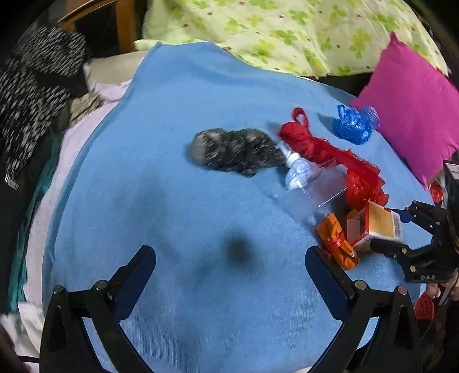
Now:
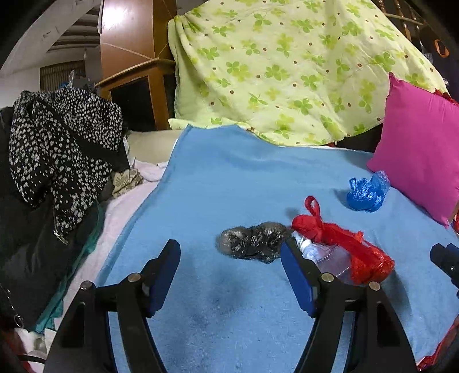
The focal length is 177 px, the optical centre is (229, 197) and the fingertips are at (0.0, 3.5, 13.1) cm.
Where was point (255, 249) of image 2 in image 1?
[235, 157]
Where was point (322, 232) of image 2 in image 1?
[314, 145]
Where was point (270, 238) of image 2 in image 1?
[253, 146]
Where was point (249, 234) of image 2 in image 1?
[229, 138]
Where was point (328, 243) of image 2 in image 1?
[319, 160]
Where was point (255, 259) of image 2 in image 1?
[234, 171]
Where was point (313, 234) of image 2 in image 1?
[303, 146]
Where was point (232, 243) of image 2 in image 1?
[208, 148]
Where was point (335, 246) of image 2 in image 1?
[328, 164]
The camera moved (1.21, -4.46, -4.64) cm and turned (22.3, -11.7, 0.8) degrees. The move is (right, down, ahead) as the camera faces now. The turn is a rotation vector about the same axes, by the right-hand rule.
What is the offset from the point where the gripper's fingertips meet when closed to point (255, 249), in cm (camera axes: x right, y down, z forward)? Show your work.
Match in image 1: (235, 157)
Lens distortion: too large to triangulate
Estimated depth ≈ 25.4 cm
Right of the camera ≈ 3.9 cm
Down from the camera ≈ 7.8 cm
From the fingertips = (right, down, depth) - fingertips = (3.9, 7.8, 25.4) - (0.0, 3.5, 13.1) = (3.9, 4.3, 12.3) cm
Between the fingers? no
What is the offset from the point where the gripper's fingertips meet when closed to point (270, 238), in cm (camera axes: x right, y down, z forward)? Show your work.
Match in image 1: (253, 146)
Lens distortion: too large to triangulate
Estimated depth ≈ 25.9 cm
Right of the camera ≈ 6.3 cm
Down from the camera ≈ 6.4 cm
From the fingertips = (right, down, depth) - fingertips = (6.3, 6.4, 25.9) - (0.0, 3.5, 13.1) = (6.3, 2.9, 12.8) cm
Between the fingers? no
